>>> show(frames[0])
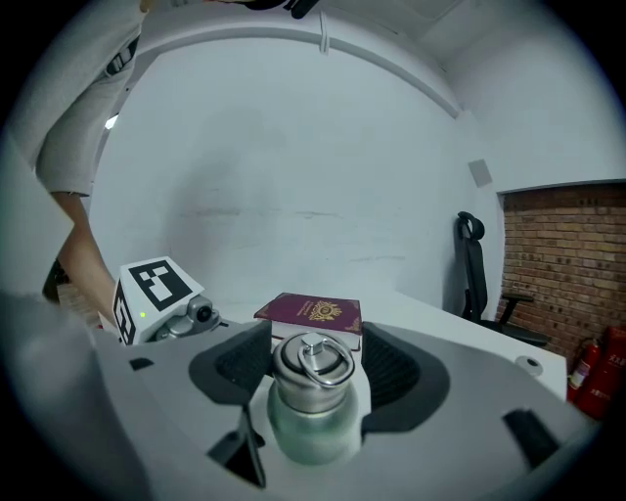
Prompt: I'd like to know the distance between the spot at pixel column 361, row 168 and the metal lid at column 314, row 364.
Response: Around 24.3 inches.

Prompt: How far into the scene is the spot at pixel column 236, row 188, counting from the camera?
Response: The spot at pixel column 236, row 188 sits about 16.4 inches away.

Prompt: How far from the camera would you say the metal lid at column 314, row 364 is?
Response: The camera is 2.9 inches from the metal lid at column 314, row 364.

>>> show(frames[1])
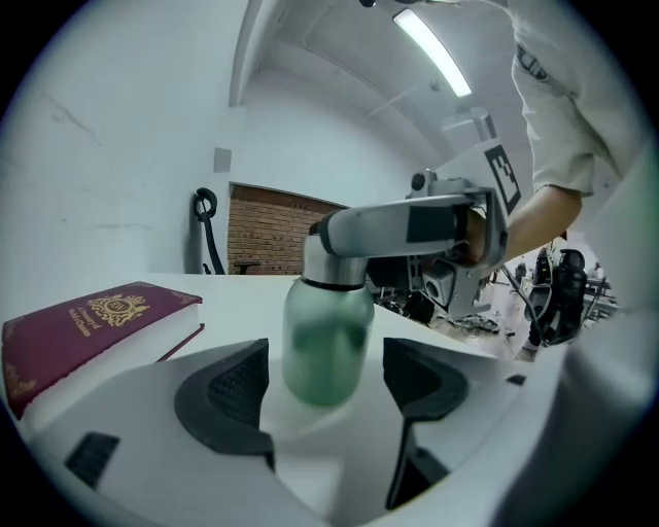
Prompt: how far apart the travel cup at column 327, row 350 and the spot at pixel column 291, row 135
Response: Close to 84.4 inches.

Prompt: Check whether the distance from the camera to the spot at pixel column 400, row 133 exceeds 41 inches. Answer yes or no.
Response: Yes

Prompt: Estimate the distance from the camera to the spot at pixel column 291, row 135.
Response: 58.8 inches, roughly.

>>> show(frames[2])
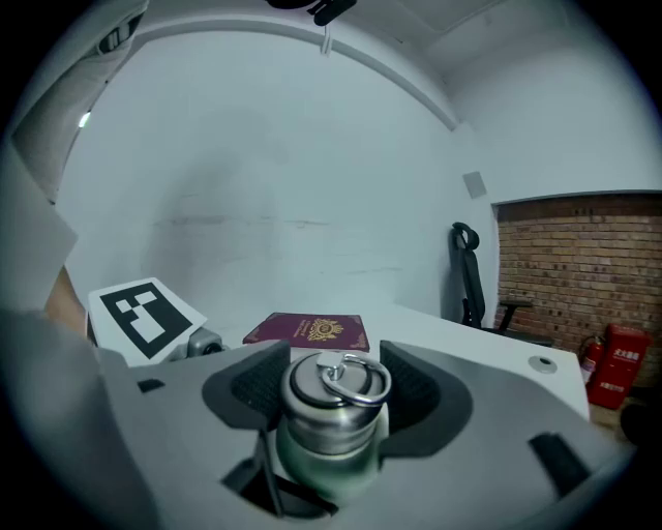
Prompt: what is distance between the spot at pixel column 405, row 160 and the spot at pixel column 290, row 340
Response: roughly 34.8 inches

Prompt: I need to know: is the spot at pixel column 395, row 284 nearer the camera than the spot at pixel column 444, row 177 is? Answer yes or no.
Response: Yes

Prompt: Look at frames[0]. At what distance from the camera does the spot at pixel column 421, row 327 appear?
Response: Maybe 12.1 inches.

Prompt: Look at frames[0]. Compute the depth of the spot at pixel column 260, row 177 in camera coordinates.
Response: Estimated at 17.1 inches.

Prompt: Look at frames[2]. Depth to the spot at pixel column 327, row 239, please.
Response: Estimated at 19.2 inches.

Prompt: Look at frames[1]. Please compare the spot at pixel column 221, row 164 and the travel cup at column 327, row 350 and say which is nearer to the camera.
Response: The travel cup at column 327, row 350.

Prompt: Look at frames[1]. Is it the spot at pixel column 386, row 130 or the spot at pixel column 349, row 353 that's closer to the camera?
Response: That would be the spot at pixel column 349, row 353.

